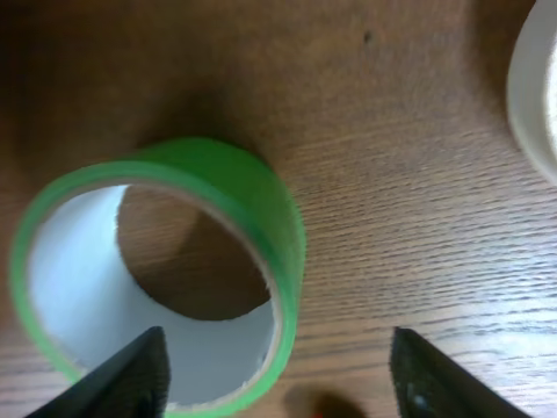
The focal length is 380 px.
(1) the depth at the spot at <146, 298>? Give it in cm. Answer in JSON.
Solution: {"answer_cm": 16.9}
(2) Let me know the depth of the spot at <11, 38>. Give it in cm. Answer in JSON.
Solution: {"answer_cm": 14.3}
(3) i need the depth for the spot at <103, 37>
Give it in cm. Answer in JSON.
Solution: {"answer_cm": 13.9}
(4) Along the viewing direction, how far away is the spot at <308, 153>? Give it in cm. Answer in JSON.
Solution: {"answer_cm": 14.2}
